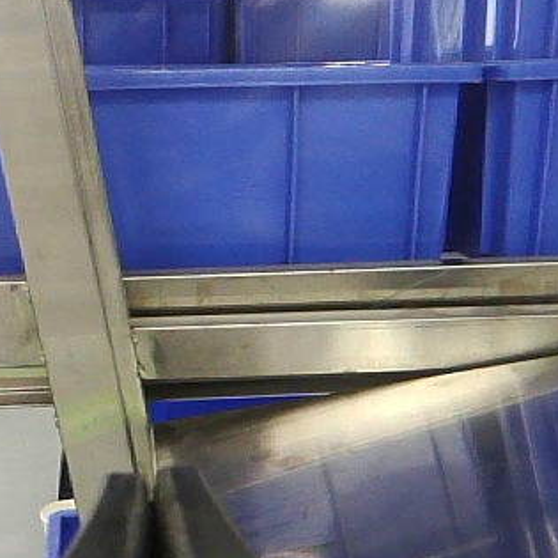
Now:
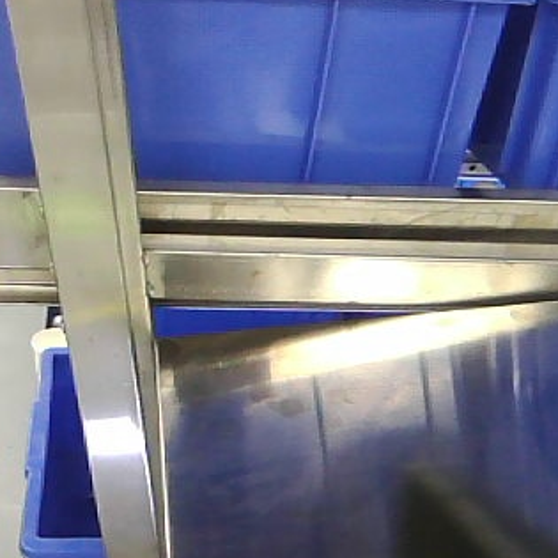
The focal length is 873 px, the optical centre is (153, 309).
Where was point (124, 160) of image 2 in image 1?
[105, 234]
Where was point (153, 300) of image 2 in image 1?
[145, 382]
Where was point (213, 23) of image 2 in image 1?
[184, 121]
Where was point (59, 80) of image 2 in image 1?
[37, 159]
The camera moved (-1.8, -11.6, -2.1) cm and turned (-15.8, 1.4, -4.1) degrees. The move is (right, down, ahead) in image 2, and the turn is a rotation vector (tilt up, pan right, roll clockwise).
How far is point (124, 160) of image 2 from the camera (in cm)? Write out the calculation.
Same point in image 1: (105, 234)
Lens distortion: small
With the camera's turn undone = (105, 234) rotated by (15.8, -1.4, 4.1) degrees = (94, -26)
Disparity in y = -26 − 160 = -186 px
Pixels from centre = -26 − 309 = -335 px
Depth = (focal length × move down − pixels from centre × move ahead) / disparity = (873 × (-11.6) − (-335) × (-2.1)) / (-186) = (-10126.8 − 703.5) / (-186) = -10830.3 / (-186) = 58.2 cm
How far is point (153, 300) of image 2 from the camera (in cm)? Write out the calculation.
Same point in image 1: (145, 382)
Lens distortion: small
With the camera's turn undone = (145, 382) rotated by (15.8, -1.4, 4.1) degrees = (127, 138)
Disparity in y = 138 − 300 = -162 px
Pixels from centre = 138 − 309 = -171 px
Depth = (focal length × move down − pixels from centre × move ahead) / disparity = (873 × (-11.6) − (-171) × (-2.1)) / (-162) = (-10126.8 − 359.1) / (-162) = -10485.9 / (-162) = 64.7 cm
